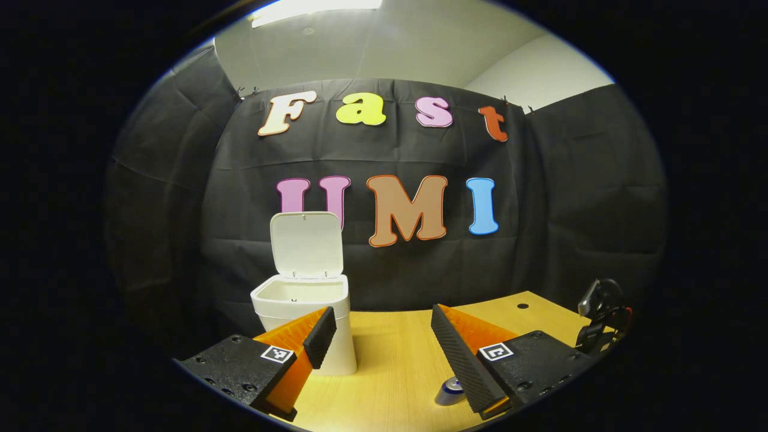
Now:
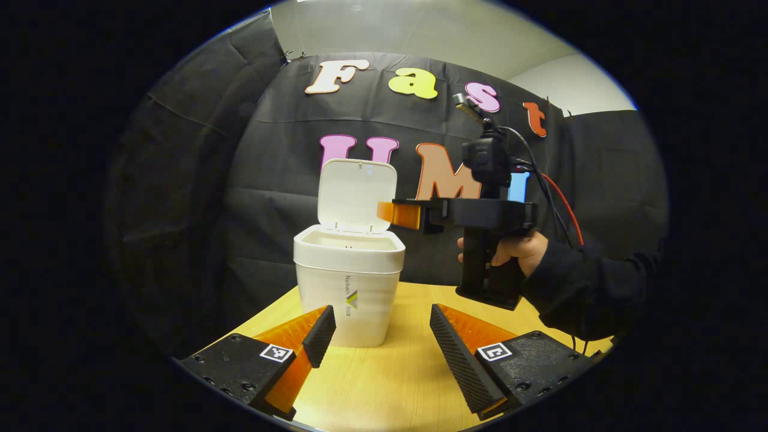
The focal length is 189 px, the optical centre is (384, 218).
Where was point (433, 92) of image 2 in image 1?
[381, 117]
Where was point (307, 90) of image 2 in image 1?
[260, 132]
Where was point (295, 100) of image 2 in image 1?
[250, 143]
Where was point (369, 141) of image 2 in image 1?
[322, 182]
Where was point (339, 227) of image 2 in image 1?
[297, 275]
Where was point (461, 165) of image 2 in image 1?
[417, 192]
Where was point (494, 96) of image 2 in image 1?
[446, 108]
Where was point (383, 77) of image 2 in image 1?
[331, 108]
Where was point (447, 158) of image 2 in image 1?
[401, 188]
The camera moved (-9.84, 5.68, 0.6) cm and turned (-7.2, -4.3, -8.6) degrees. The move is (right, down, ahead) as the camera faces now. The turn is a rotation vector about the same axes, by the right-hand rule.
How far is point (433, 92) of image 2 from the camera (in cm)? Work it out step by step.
Match in image 1: (381, 117)
Lens distortion: too large to triangulate
Estimated depth ≈ 65.3 cm
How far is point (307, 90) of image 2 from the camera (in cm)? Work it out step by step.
Match in image 1: (260, 132)
Lens distortion: too large to triangulate
Estimated depth ≈ 63.8 cm
